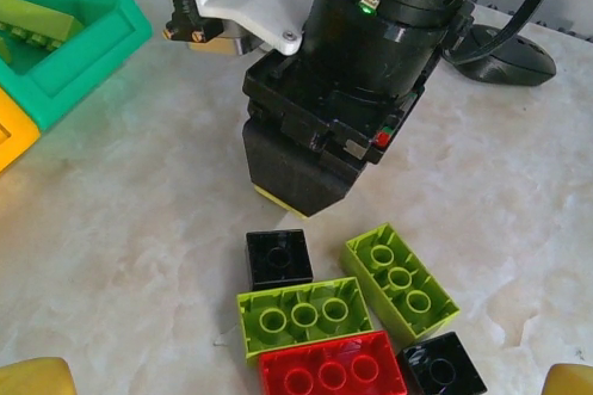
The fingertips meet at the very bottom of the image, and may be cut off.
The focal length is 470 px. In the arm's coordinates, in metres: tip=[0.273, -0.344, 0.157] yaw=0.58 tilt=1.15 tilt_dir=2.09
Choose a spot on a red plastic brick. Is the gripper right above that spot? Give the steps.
Red plastic brick: at (339, 377)
Where the gripper would land: below the picture
Gap right in the picture ≈ 0.033 m
Gap up in the picture ≈ 0.048 m
Picture right, in the arm's axes = (cos(yaw), sin(yaw)) = (cos(0.58), sin(0.58)) = (0.836, 0.548)
Picture up, in the arm's axes = (-sin(yaw), cos(yaw)) = (-0.548, 0.836)
Move = gap right * picture right + gap up * picture up = 0.033 * (0.836, 0.548) + 0.048 * (-0.548, 0.836) = (0.001, 0.058) m
Goal = tip + move = (0.273, -0.344) + (0.001, 0.058) = (0.274, -0.286) m
Length of the move = sqrt(0.001^2 + 0.058^2) = 0.058 m
Lined up (within 0.02 m)? 0.058 >= 0.02, so no
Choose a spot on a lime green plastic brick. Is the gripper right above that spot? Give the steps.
Lime green plastic brick: at (283, 318)
Where the gripper would land: below the picture
Gap right in the picture ≈ 0.005 m
Gap up in the picture ≈ 0.075 m
Picture right, in the arm's axes = (cos(yaw), sin(yaw)) = (cos(0.58), sin(0.58)) = (0.836, 0.548)
Picture up, in the arm's axes = (-sin(yaw), cos(yaw)) = (-0.548, 0.836)
Move = gap right * picture right + gap up * picture up = 0.005 * (0.836, 0.548) + 0.075 * (-0.548, 0.836) = (-0.037, 0.065) m
Goal = tip + move = (0.273, -0.344) + (-0.037, 0.065) = (0.236, -0.279) m
Length of the move = sqrt((-0.037)^2 + 0.065^2) = 0.075 m
Lined up (within 0.02 m)? 0.075 >= 0.02, so no
